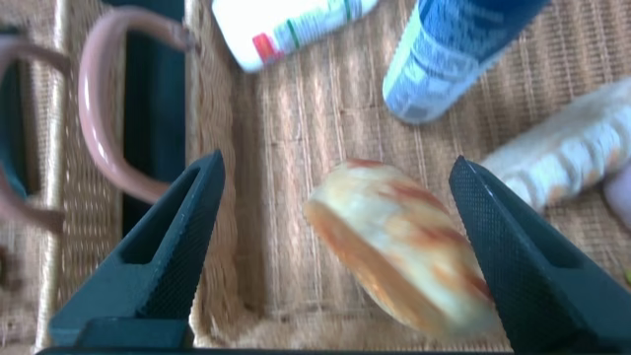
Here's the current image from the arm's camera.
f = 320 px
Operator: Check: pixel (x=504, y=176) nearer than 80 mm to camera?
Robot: No
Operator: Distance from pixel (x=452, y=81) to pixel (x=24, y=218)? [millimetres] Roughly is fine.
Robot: 242 mm
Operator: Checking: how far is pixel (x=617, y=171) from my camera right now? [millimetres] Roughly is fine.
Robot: 205 mm
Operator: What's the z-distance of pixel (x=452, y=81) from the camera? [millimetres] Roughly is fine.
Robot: 171 mm
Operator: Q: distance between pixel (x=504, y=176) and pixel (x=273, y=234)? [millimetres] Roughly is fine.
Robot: 162 mm
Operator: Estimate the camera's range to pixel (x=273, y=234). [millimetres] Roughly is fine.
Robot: 248 mm
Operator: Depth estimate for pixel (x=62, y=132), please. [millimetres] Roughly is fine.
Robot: 215 mm
